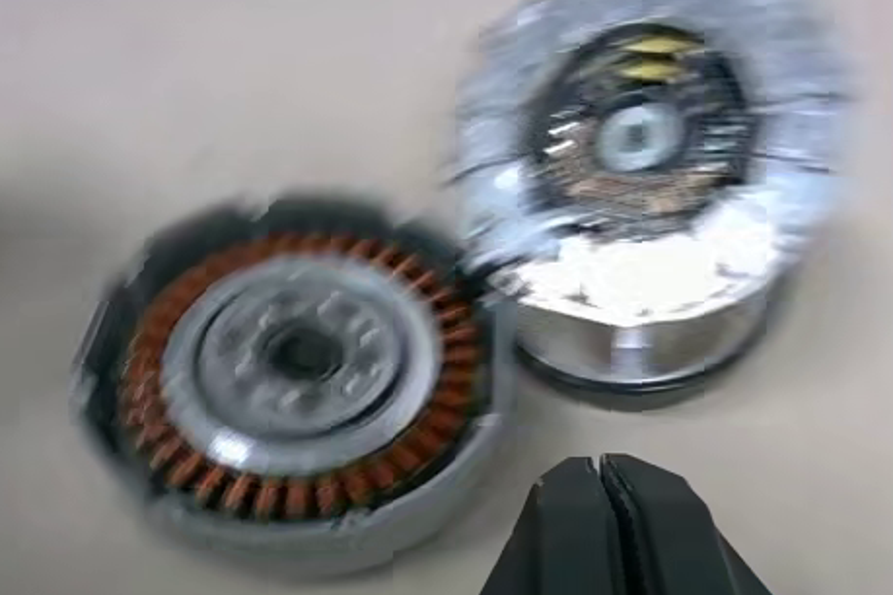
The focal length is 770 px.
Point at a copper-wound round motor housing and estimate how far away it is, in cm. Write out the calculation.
Pixel: (294, 370)
Opposite edges: (105, 297), (485, 461)
Apparent size = sqrt((485 - 105)^2 + (461 - 297)^2) = 414 px
Actual size: about 9.1 cm
Distance from the camera = focal length * actual size / apparent size = 770 * 9.1 / 414 = 16.9 cm
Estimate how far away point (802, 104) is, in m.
0.161
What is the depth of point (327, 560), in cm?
15.5
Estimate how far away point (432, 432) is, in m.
0.164
